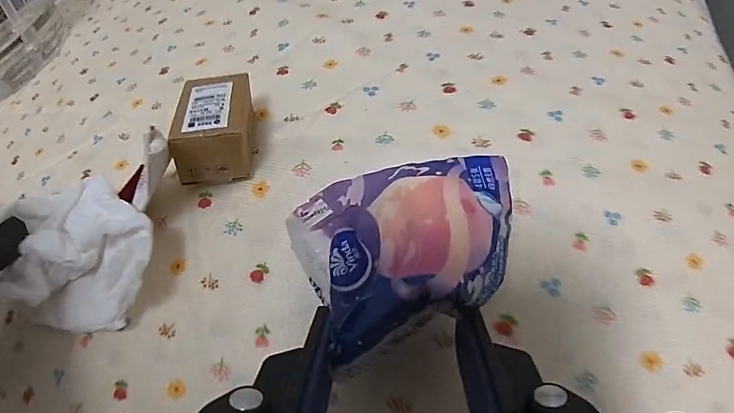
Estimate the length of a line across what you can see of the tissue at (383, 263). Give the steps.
True size ≈ 5.1 cm
Endpoints: (314, 287), (509, 222)
Apparent size = √((509 − 314)² + (287 − 222)²) = 206 px
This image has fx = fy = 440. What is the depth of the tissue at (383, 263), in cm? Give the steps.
Depth = focal length × true size ÷ apparent size = 440 × 5.1 ÷ 206 = 10.9 cm
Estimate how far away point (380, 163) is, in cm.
18.3
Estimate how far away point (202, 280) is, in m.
0.16
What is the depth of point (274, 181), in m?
0.18
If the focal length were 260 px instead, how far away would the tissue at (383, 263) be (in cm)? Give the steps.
Depth = focal length × true size ÷ apparent size = 260 × 5.1 ÷ 206 = 6.4 cm
